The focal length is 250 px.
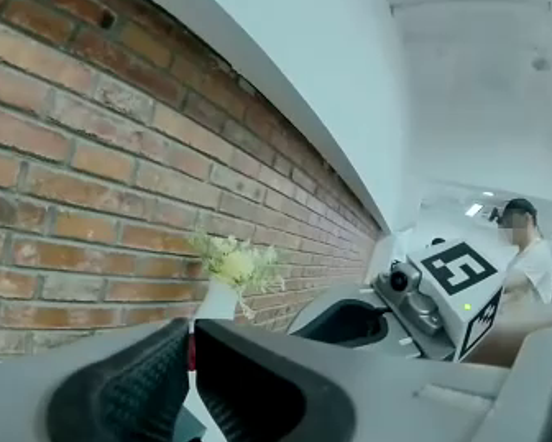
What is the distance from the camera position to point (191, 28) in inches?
14.23

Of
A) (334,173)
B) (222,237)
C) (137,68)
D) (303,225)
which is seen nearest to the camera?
(137,68)

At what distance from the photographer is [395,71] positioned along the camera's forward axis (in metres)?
1.177

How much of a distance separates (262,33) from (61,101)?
36.7cm

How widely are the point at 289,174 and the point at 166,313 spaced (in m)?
0.584

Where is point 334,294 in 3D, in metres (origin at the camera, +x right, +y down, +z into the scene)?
(0.058, 0.071, 0.249)

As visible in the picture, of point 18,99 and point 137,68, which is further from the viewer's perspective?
point 137,68

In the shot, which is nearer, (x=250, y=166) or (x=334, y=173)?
(x=250, y=166)

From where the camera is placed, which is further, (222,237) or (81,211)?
(222,237)

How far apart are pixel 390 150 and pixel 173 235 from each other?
1.295 meters

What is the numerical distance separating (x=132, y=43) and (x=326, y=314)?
0.488 meters

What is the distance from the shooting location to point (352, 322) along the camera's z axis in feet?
0.802

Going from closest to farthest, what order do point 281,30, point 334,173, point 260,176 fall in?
point 281,30 < point 260,176 < point 334,173

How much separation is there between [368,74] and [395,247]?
2.315m

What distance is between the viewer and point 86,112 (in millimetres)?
285

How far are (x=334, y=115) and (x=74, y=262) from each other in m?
0.746

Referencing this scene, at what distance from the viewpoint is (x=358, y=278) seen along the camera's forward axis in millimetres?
2518

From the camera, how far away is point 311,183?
1.022m

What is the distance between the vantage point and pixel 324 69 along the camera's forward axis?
0.609 metres

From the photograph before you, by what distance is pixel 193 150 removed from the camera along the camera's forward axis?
0.490m

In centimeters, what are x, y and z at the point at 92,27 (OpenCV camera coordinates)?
(-26.3, -31.4, 24.9)

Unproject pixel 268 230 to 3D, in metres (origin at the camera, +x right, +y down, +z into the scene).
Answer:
(-0.023, 0.032, 0.827)

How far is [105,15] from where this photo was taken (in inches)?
10.25
